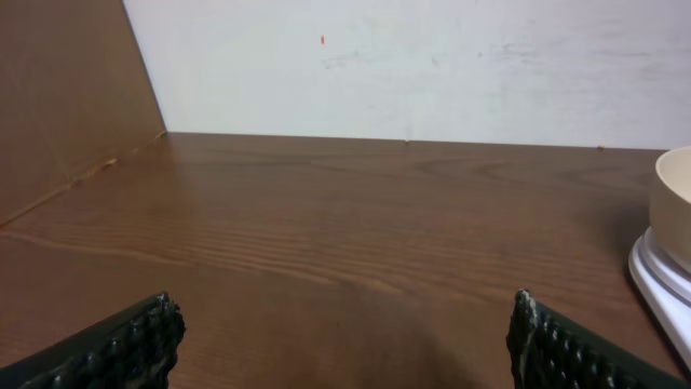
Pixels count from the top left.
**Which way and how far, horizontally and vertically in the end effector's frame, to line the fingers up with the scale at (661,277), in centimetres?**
24.6 centimetres right, then 10.6 centimetres down

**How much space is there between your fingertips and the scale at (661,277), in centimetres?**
30.5 centimetres

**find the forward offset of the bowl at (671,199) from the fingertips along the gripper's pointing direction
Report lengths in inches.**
6.0 inches

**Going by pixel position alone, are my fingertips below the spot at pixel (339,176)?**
yes

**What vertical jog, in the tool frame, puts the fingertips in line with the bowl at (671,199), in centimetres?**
4.1 centimetres down

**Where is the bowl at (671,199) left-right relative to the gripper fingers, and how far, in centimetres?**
23.2 centimetres right

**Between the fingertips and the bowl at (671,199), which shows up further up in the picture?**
the bowl at (671,199)

